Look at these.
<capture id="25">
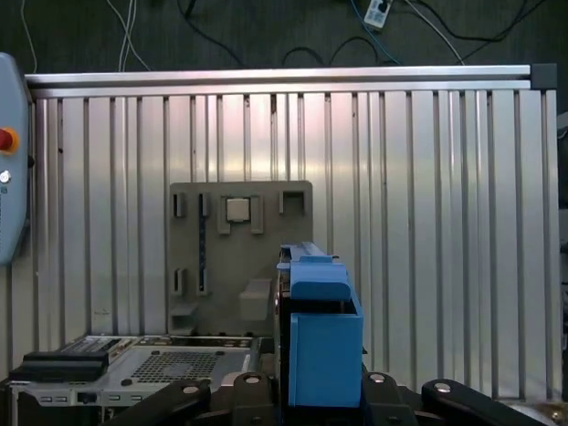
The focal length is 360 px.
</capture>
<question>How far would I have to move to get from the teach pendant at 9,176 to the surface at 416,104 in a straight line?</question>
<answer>Around 58.8 centimetres</answer>
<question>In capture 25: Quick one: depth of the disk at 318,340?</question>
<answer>Around 10.6 centimetres</answer>
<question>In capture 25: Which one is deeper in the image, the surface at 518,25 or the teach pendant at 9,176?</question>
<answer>The surface at 518,25</answer>
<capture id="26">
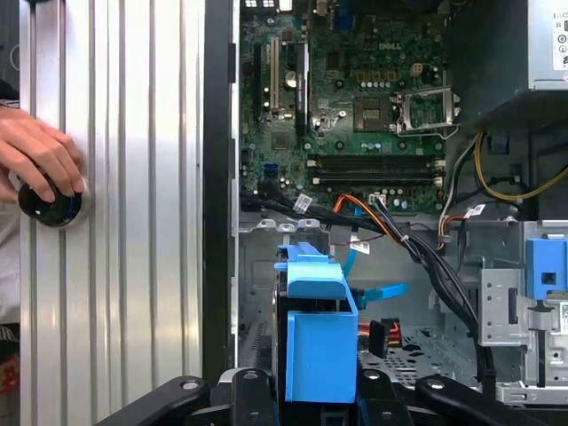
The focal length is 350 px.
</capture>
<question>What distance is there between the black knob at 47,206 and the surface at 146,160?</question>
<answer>Around 12.5 centimetres</answer>
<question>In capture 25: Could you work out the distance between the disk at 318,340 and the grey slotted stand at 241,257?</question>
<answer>Around 42.5 centimetres</answer>
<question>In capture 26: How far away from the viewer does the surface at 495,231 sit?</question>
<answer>Around 31.1 centimetres</answer>
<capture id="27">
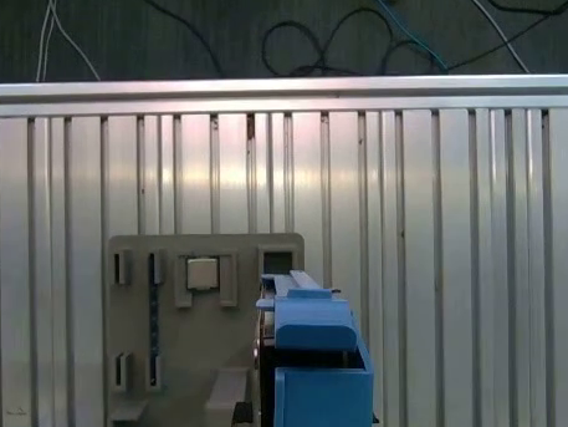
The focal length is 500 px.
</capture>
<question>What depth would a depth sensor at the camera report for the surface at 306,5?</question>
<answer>Around 140.9 centimetres</answer>
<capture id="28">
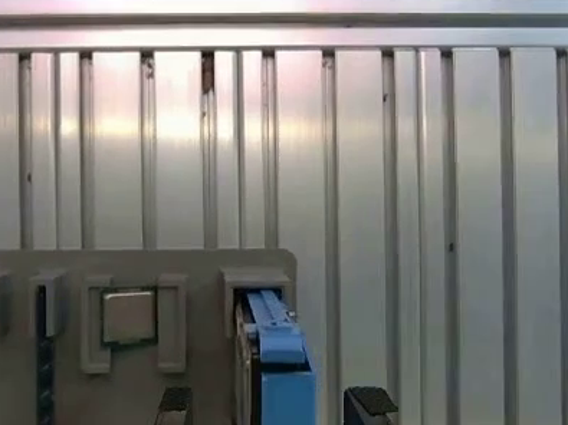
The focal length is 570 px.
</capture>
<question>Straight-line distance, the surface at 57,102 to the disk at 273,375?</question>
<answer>Around 24.2 centimetres</answer>
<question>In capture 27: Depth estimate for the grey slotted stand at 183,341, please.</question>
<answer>Around 51.4 centimetres</answer>
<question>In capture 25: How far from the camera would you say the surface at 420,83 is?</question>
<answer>Around 53.3 centimetres</answer>
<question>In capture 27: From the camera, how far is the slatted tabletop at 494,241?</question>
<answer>Around 53.9 centimetres</answer>
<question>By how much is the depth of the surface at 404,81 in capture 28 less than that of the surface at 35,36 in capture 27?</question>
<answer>100.5 centimetres</answer>
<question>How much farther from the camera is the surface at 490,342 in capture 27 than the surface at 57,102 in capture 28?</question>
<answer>17.1 centimetres</answer>
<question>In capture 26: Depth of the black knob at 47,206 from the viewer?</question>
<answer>Around 40.3 centimetres</answer>
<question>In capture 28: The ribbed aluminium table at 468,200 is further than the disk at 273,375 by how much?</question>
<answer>Around 17.6 centimetres</answer>
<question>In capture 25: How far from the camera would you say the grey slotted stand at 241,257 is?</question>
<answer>Around 52.3 centimetres</answer>
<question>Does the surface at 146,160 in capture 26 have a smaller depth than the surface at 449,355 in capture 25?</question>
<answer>Yes</answer>
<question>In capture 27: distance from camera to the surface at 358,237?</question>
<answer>Around 53.5 centimetres</answer>
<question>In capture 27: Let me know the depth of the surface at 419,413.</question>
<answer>Around 52.5 centimetres</answer>
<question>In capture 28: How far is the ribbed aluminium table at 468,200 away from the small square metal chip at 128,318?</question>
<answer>Around 23.5 centimetres</answer>
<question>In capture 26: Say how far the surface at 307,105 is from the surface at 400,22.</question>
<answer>Around 18.3 centimetres</answer>
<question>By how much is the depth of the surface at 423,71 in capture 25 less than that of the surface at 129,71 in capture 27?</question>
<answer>85.6 centimetres</answer>
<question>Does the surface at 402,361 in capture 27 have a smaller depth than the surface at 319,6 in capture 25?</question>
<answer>Yes</answer>
